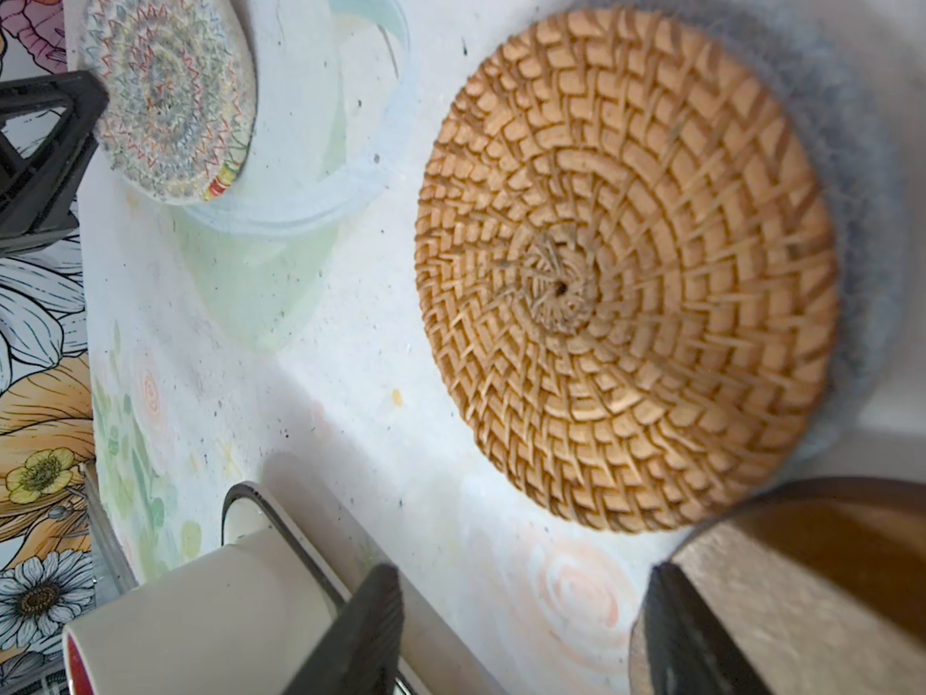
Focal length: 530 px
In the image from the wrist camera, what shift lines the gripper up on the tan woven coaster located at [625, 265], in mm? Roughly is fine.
22 mm right, then 43 mm up
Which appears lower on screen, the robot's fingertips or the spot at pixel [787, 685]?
The spot at pixel [787, 685]
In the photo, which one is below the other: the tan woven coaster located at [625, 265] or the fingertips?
The fingertips
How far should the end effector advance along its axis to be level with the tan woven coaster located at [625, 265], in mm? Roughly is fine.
About 37 mm
